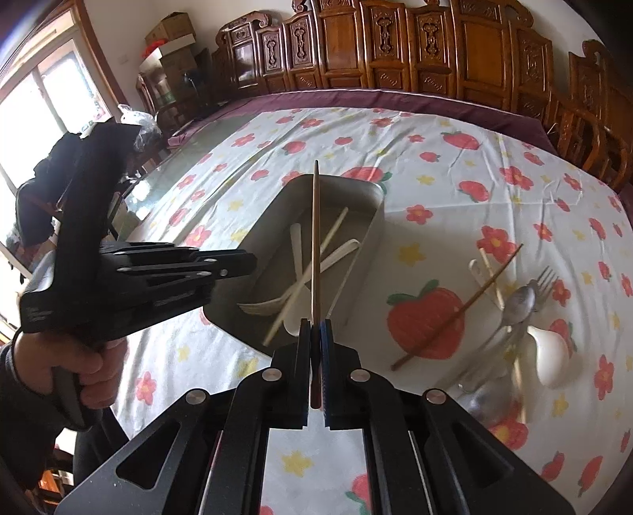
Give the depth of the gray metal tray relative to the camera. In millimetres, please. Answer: 283
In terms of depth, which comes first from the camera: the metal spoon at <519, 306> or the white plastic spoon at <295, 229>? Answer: metal spoon
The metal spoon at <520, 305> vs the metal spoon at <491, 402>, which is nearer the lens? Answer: metal spoon at <491, 402>
